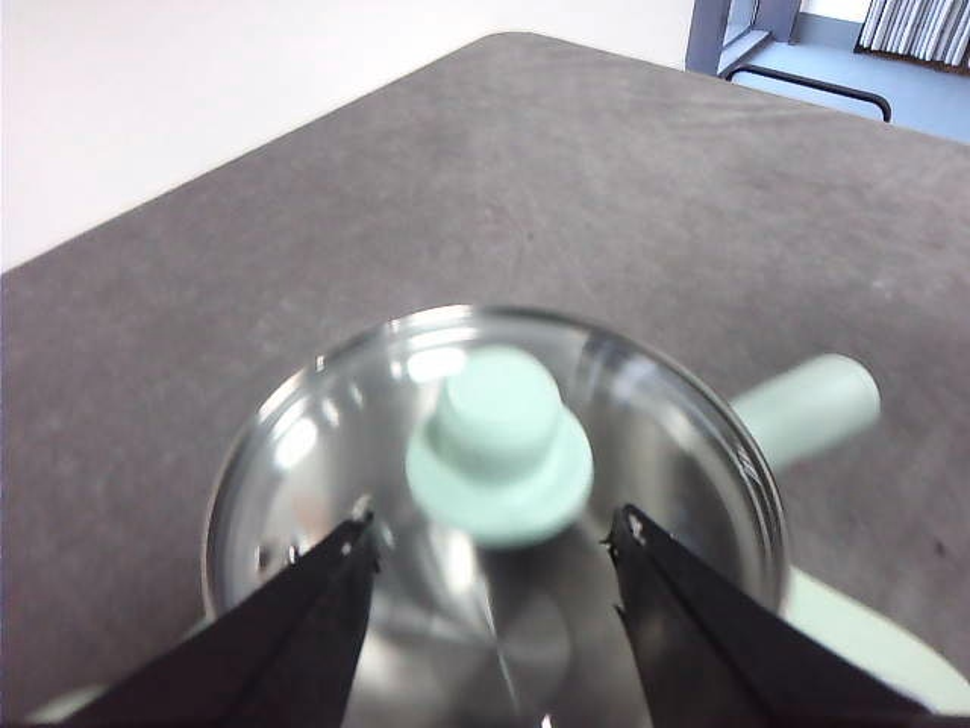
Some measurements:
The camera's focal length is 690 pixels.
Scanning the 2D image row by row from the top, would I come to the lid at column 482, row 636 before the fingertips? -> No.
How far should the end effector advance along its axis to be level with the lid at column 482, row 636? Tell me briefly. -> Roughly 6.6 centimeters.
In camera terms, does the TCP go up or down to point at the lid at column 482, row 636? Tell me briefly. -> Down, in the image.
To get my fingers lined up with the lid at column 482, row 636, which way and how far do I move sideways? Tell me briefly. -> Roughly 0.5 centimeters to the left.
